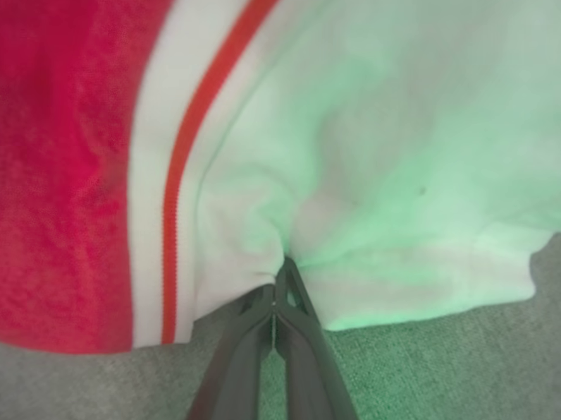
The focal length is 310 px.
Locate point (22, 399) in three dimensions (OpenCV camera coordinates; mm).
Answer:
(-75, 56, 86)

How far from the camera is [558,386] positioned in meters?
0.120

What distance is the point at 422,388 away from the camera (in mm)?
105

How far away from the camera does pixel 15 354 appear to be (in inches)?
3.34

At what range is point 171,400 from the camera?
92mm

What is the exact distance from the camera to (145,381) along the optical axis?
0.298 feet

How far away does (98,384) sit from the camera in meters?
0.089

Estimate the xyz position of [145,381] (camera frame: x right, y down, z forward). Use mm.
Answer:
(-40, 51, 91)

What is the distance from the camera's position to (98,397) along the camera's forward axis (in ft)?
0.292

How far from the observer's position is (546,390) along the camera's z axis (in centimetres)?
11.8

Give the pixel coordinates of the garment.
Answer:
(403,142)
